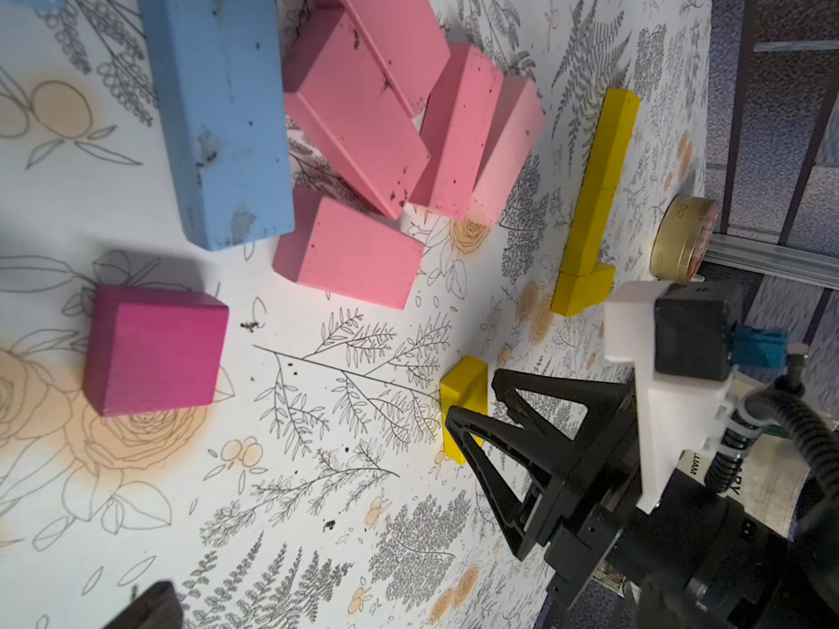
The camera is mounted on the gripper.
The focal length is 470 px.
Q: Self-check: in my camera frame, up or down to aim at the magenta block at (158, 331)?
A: up
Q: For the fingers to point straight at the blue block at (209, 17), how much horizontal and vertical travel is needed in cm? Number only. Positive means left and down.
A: [4.5, -10.1]
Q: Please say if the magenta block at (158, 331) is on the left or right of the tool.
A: left
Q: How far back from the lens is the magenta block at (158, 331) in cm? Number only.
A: 12.2
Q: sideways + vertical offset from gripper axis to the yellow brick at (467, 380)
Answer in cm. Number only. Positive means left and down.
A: [-3.9, 5.8]
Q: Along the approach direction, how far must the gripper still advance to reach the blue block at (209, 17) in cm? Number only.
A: 6.5
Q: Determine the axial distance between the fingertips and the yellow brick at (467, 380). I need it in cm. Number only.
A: 17.2
